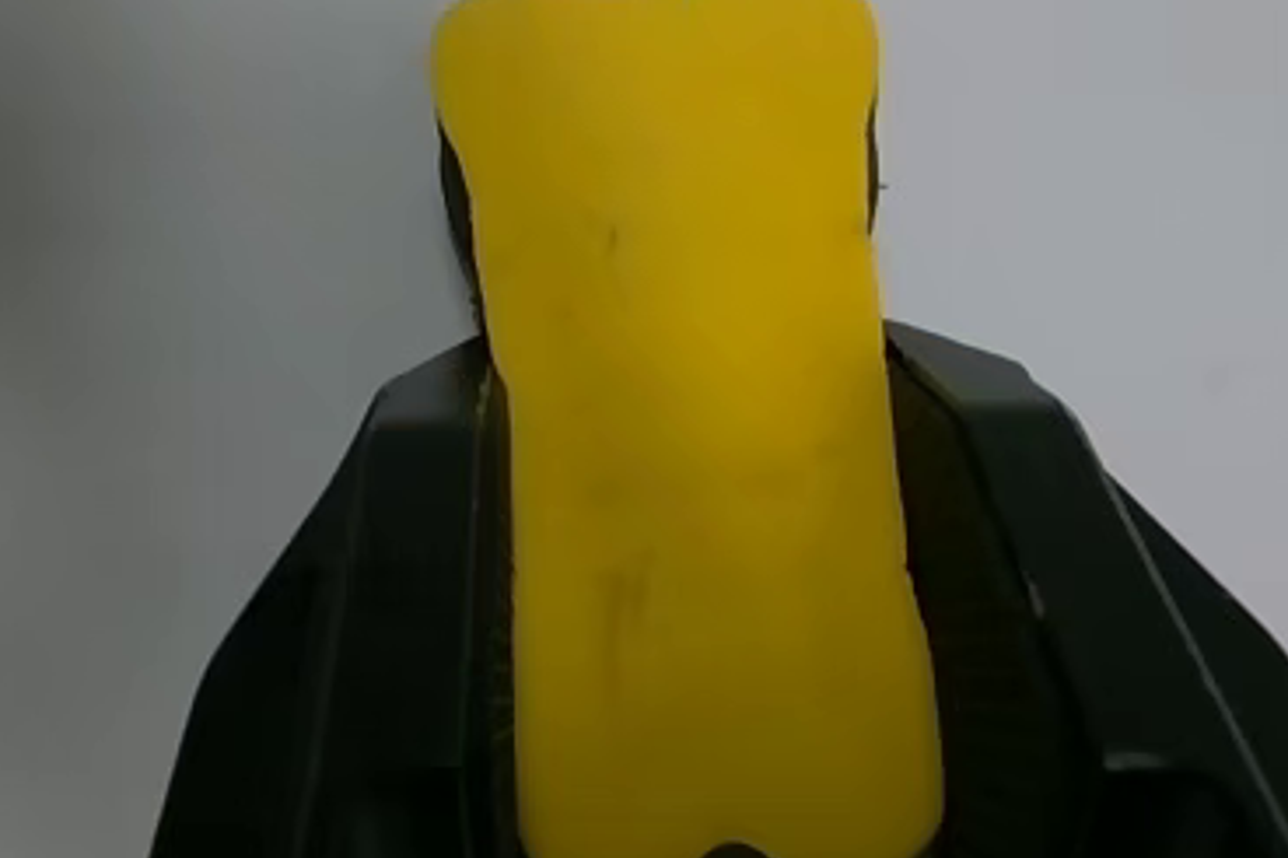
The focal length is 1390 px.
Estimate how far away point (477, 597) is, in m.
0.07
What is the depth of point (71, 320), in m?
0.12
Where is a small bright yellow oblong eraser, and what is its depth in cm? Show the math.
Pixel: (659, 141)
Edge pixels: (512, 446), (888, 413)
Span in pixels = √((888 − 512)² + (446 − 413)²) = 377 px
Real span ≈ 2.4 cm
Depth = focal length × real span / span in pixels = 1390 × 2.4 / 377 = 8.8 cm
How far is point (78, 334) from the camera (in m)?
0.12
